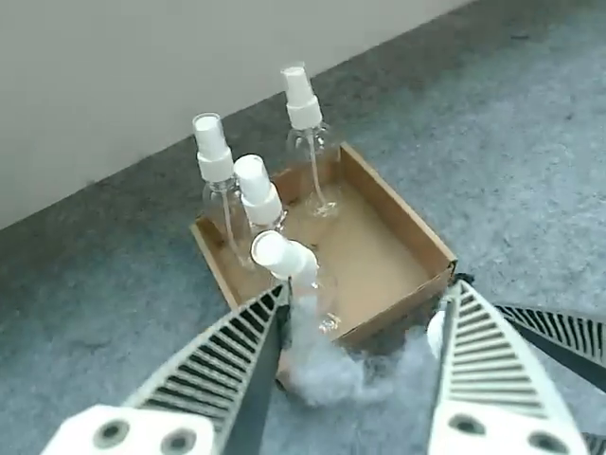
sensor-to-point 342,139 distance	44.0 cm.
straight-line distance point 527,313 to point 99,336	32.4 cm.
line length point 342,139 to point 27,248	33.6 cm.
point 324,71 range from camera	50.8 cm.
camera-to-point 99,336 distance	36.1 cm.
depth separation point 527,313 to point 95,347	16.9 cm.
range point 324,71 to point 477,143	20.2 cm.
